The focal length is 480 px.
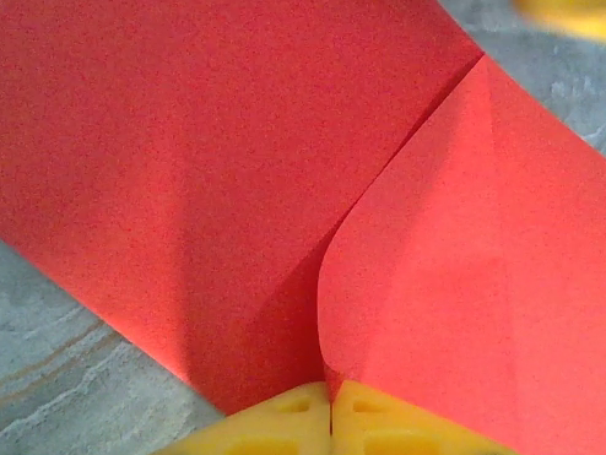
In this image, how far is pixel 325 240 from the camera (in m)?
0.096

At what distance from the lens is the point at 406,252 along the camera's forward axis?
10.2cm

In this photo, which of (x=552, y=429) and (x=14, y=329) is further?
(x=552, y=429)

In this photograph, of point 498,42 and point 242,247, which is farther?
point 498,42

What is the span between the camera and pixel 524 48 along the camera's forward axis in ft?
0.397

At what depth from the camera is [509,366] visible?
109 millimetres

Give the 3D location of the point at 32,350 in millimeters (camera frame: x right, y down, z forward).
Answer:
(-43, 20, 78)

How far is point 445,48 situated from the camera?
11.0cm

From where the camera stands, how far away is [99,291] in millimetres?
82

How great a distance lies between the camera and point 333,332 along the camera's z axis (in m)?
0.095

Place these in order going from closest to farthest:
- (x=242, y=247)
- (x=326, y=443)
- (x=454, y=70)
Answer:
1. (x=326, y=443)
2. (x=242, y=247)
3. (x=454, y=70)

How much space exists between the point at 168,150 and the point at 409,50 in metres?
0.058

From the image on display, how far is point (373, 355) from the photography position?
0.097 meters

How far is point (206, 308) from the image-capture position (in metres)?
0.087

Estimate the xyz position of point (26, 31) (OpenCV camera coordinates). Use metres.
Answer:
(-0.046, -0.033, 0.081)

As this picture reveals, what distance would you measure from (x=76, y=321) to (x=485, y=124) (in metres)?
0.095

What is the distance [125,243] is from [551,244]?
0.096m

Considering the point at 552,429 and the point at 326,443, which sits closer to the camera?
the point at 326,443

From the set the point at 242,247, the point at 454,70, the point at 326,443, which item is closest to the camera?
the point at 326,443

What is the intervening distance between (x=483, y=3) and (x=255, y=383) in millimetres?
104

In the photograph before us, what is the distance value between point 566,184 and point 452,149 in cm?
3.4

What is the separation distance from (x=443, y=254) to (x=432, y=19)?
0.179ft

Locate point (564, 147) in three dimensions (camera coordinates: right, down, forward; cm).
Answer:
(6.6, -2.0, 11.9)
